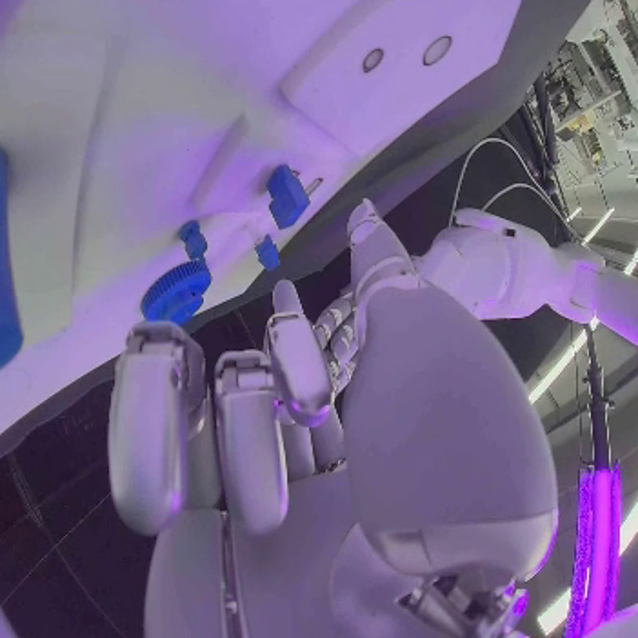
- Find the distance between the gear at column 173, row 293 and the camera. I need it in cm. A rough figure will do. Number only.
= 17
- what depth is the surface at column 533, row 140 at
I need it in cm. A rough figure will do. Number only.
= 46
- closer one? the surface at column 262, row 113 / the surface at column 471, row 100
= surface at column 262, row 113
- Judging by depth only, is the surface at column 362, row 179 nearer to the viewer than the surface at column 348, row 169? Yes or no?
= No
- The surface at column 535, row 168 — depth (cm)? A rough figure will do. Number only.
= 45
